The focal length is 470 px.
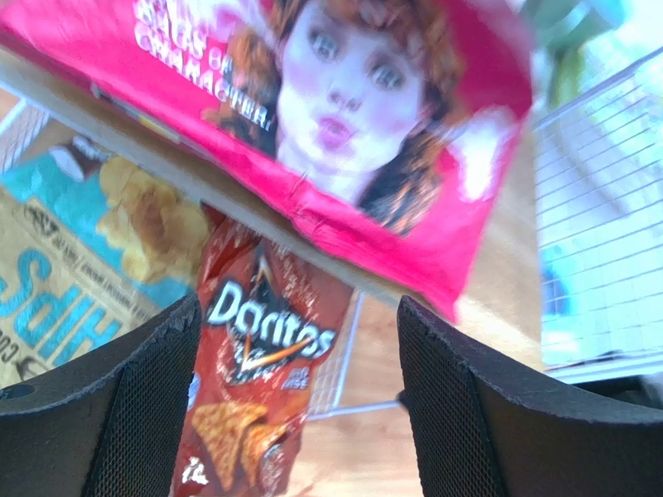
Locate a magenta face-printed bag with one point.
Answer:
[320, 103]

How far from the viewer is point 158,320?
0.119 meters

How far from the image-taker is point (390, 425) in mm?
495

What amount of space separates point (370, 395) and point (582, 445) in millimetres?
458

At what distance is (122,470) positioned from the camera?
8.3cm

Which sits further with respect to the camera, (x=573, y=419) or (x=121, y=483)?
(x=121, y=483)

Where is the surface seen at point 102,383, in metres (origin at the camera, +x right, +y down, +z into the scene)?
(-0.040, 0.023, 0.078)

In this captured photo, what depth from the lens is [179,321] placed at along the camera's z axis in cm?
12.1

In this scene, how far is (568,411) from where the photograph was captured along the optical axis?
6.8 centimetres

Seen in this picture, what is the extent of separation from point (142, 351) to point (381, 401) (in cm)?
43.6

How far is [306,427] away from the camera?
434mm

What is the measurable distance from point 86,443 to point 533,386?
0.075 metres

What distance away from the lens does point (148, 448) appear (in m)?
0.097

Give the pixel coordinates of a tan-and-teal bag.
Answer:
(16, 299)

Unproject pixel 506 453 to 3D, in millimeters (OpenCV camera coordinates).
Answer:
(26, 31, 73)

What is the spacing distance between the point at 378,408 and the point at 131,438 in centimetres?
43.4

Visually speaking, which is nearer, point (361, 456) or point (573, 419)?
point (573, 419)

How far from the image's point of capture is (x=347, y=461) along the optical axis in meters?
0.447

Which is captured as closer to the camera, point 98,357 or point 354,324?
point 98,357
